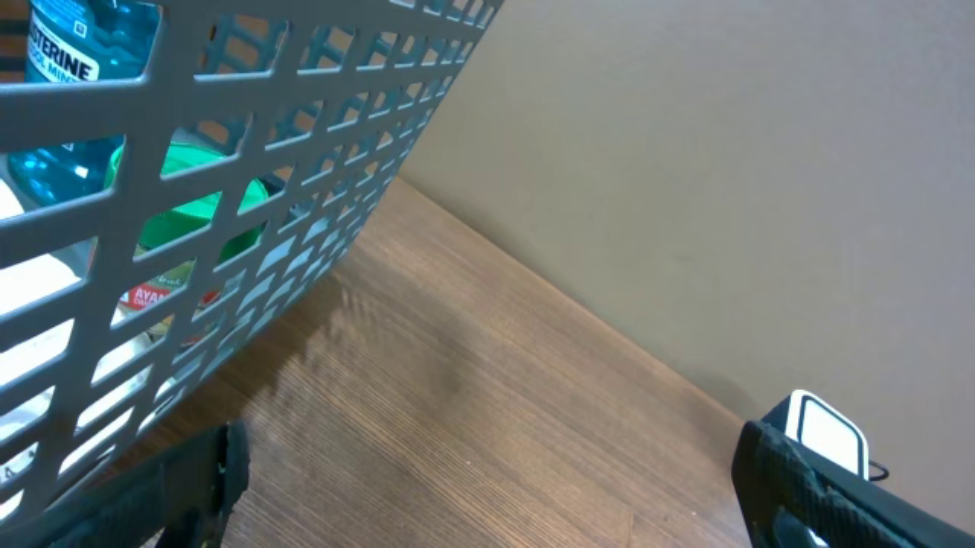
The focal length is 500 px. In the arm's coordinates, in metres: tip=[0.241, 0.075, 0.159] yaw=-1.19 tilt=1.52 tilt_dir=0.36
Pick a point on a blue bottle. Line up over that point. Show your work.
Blue bottle: at (89, 38)
Where the gripper would land: below the picture
Offset right in the picture: about -0.202 m
Offset up in the picture: about 0.203 m
Picture right, in the arm's axes = (cos(yaw), sin(yaw)) = (cos(-1.19), sin(-1.19)) = (0.372, -0.928)
Picture up, in the arm's axes = (-sin(yaw), cos(yaw)) = (0.928, 0.372)
Move = offset right * picture right + offset up * picture up = -0.202 * (0.372, -0.928) + 0.203 * (0.928, 0.372) = (0.113, 0.263) m
Target = tip + move = (0.241, 0.075) + (0.113, 0.263) = (0.354, 0.338) m
Length of the move = sqrt(0.113^2 + 0.263^2) = 0.286 m
Lined up already (within 0.02 m)? 0.286 >= 0.02, so no
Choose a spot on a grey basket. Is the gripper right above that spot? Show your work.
Grey basket: at (306, 92)
Where the gripper would land: below the picture
Offset right in the picture: about -0.069 m
Offset up in the picture: about 0.077 m
Picture right, in the arm's axes = (cos(yaw), sin(yaw)) = (cos(-1.19), sin(-1.19)) = (0.372, -0.928)
Picture up, in the arm's axes = (-sin(yaw), cos(yaw)) = (0.928, 0.372)
Move = offset right * picture right + offset up * picture up = -0.069 * (0.372, -0.928) + 0.077 * (0.928, 0.372) = (0.046, 0.093) m
Target = tip + move = (0.241, 0.075) + (0.046, 0.093) = (0.287, 0.168) m
Length of the move = sqrt(0.046^2 + 0.093^2) = 0.104 m
Lined up (within 0.02 m)? 0.104 >= 0.02, so no
